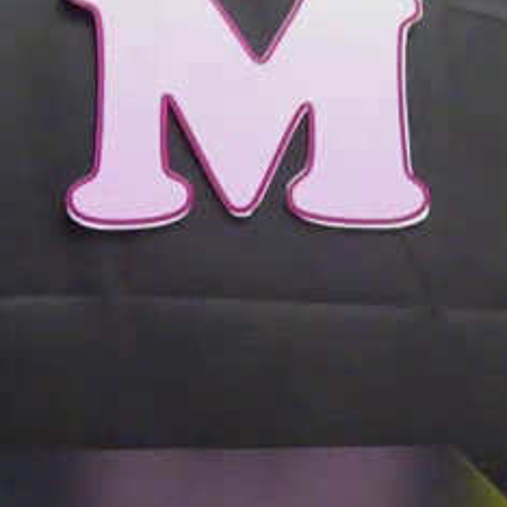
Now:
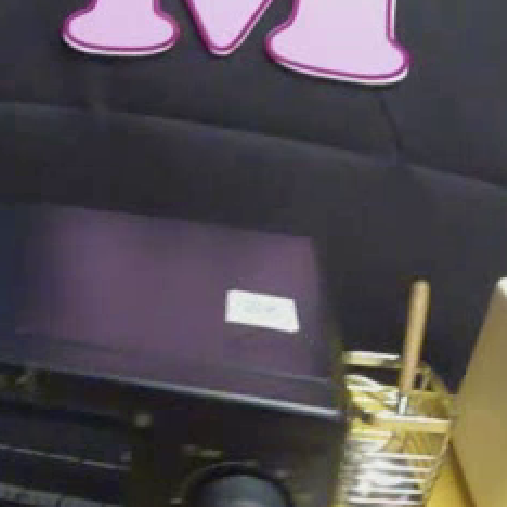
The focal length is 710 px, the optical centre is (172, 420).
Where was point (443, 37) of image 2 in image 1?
[451, 161]
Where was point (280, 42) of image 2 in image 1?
[301, 193]
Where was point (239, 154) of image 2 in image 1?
[271, 323]
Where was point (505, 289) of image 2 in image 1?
out of view
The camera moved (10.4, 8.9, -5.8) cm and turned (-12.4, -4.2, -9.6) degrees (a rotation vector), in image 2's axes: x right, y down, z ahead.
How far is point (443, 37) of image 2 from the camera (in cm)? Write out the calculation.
Match in image 1: (451, 161)
Lens distortion: too large to triangulate
Estimated depth ≈ 61.3 cm
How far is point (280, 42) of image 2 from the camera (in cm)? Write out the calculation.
Match in image 1: (301, 193)
Lens distortion: too large to triangulate
Estimated depth ≈ 62.0 cm
